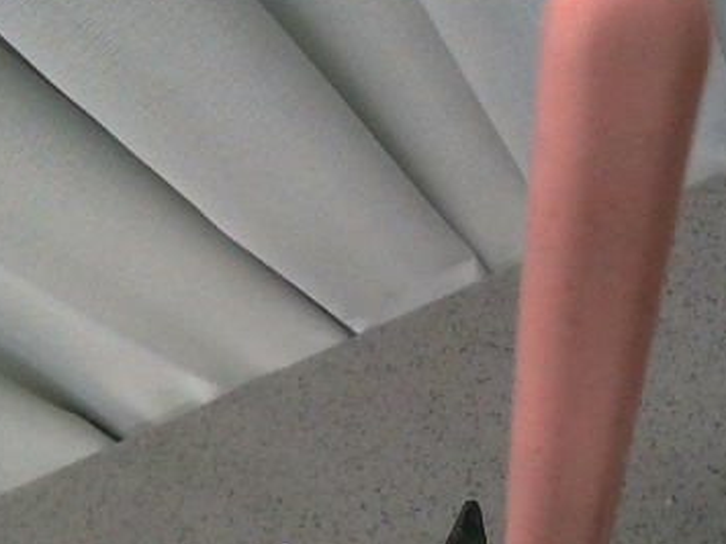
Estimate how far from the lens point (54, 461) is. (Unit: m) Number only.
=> 0.529
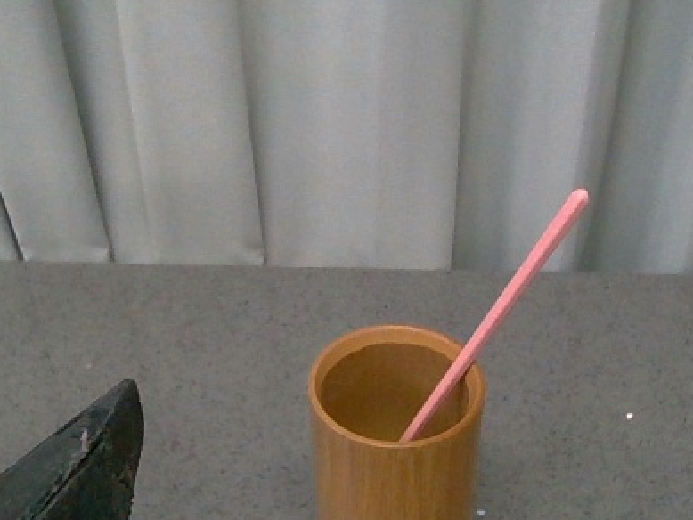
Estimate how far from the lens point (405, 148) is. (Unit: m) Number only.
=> 0.577
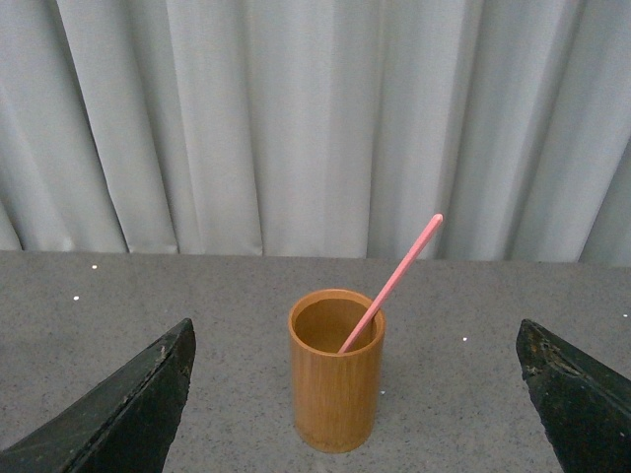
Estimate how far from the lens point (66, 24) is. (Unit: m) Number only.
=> 0.459
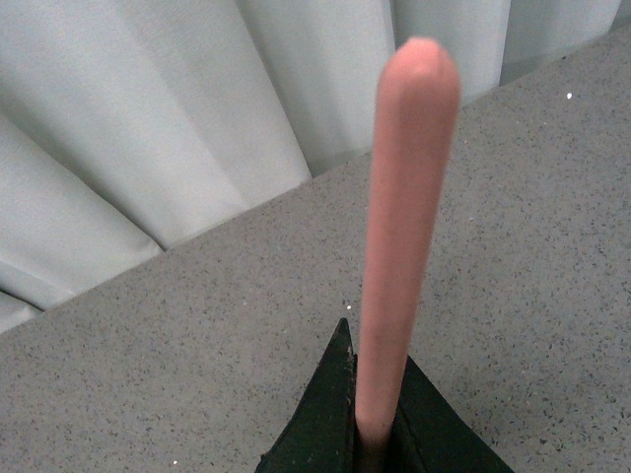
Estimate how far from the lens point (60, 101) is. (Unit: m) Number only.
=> 0.273
